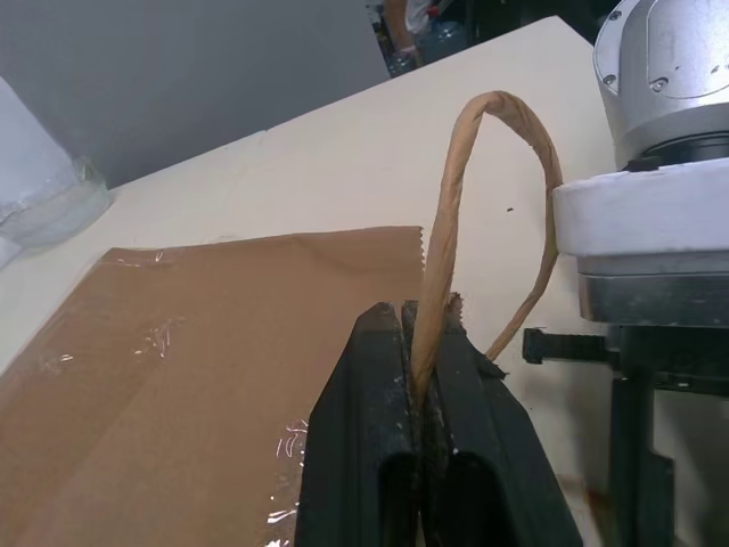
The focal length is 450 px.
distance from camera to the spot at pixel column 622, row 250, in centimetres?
9.0 centimetres.
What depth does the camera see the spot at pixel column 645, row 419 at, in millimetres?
108 millimetres.
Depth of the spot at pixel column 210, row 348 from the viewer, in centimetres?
28.9 centimetres.
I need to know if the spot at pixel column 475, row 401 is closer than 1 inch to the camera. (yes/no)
No.
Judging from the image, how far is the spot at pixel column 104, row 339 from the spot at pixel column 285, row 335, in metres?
0.185 metres.
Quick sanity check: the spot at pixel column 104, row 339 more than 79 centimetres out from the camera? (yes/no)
No.
